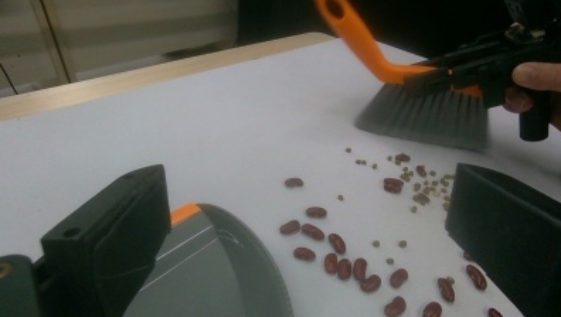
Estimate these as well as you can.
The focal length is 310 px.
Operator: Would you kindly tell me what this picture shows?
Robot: A brush held by a dark gripping device rests on a white tabletop scattered with reddish-brown beans and small greenish pellets, with a grey dustpan in the foreground.
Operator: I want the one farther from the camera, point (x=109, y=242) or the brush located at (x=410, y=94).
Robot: The brush located at (x=410, y=94)
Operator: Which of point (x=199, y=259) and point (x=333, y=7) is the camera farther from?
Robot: Point (x=333, y=7)
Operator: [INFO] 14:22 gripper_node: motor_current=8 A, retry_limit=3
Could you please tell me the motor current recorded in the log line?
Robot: 8 A
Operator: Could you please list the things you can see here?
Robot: I can see a brush, a grey dustpan, reddish-brown beans, small greenish pellets, dark grippers and part of a person's hand on a white surface.
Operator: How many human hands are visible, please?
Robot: One human hand is partly visible.
